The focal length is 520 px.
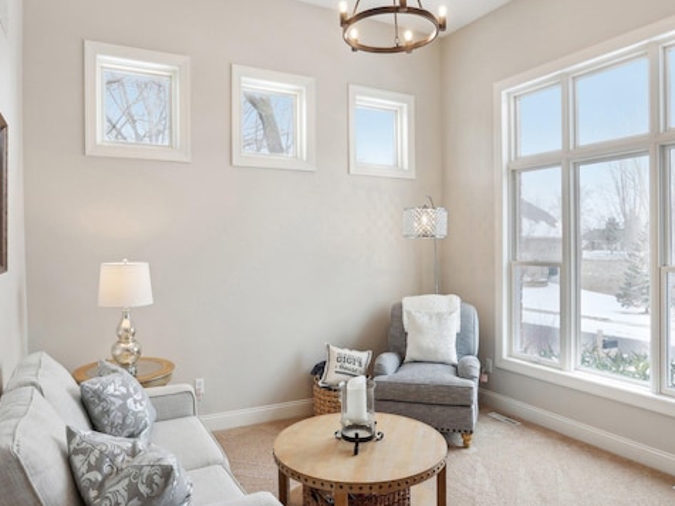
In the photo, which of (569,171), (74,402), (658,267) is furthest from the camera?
(569,171)

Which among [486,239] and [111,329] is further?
[486,239]

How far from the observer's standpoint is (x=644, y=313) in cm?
339

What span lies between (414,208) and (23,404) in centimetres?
332

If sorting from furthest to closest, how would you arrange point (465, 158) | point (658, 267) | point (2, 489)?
point (465, 158)
point (658, 267)
point (2, 489)

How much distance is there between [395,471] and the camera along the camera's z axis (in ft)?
7.25

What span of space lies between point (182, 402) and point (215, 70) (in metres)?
2.43

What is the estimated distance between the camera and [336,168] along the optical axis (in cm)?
440

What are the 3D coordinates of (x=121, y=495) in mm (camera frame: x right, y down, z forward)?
(-619, 693, 1511)

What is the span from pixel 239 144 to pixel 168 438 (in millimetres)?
2258

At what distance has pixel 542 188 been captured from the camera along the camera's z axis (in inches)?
162

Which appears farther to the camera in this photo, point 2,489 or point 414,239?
point 414,239

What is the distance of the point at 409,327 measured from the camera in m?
4.23

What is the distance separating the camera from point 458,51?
4.74 meters

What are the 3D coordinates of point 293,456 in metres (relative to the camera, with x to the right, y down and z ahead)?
(-0.20, 0.92, 2.36)

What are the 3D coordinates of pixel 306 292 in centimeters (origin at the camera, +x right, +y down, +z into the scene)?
(-26, 32, 429)

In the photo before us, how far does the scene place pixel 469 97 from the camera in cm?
464

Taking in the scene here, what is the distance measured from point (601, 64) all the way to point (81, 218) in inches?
148

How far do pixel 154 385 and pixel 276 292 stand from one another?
4.19 ft

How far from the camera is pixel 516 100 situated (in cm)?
431

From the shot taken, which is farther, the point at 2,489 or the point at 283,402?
the point at 283,402

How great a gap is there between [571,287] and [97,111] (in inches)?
143

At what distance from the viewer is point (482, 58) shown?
448cm
